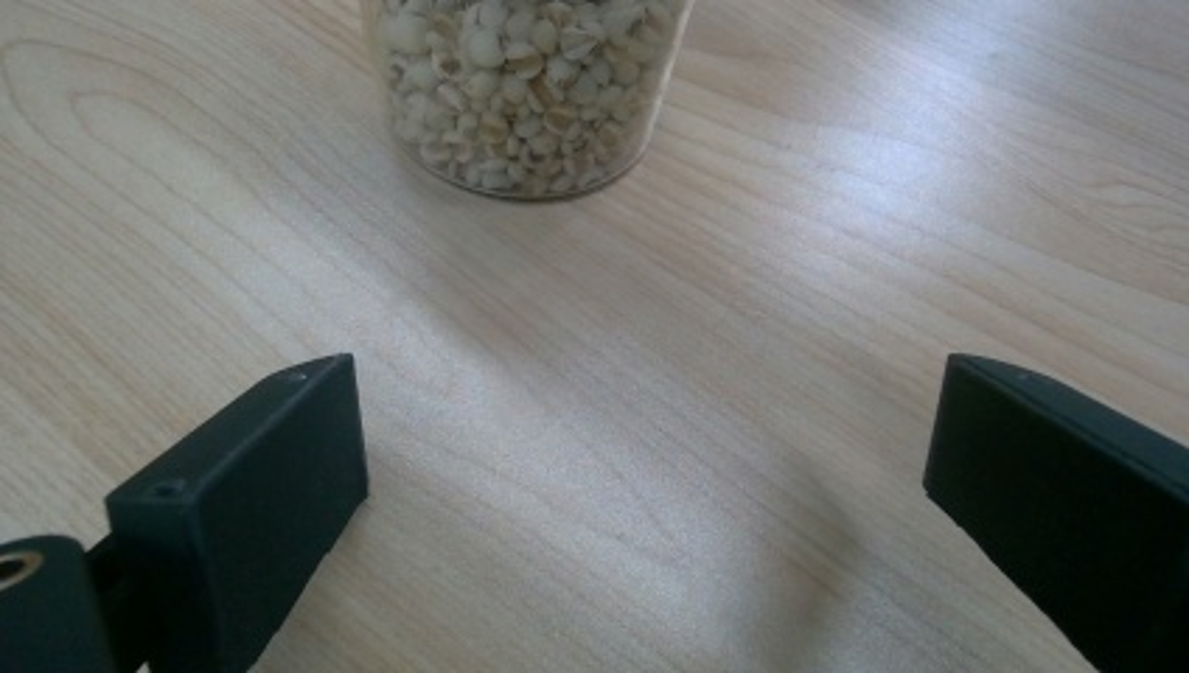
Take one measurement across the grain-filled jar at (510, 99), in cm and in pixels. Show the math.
Actual size: about 5.7 cm
Edge pixels: (388, 99), (660, 99)
Size in the image = 660 - 388 = 272 px
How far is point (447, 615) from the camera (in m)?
0.094
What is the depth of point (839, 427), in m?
0.121
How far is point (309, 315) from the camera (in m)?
0.115
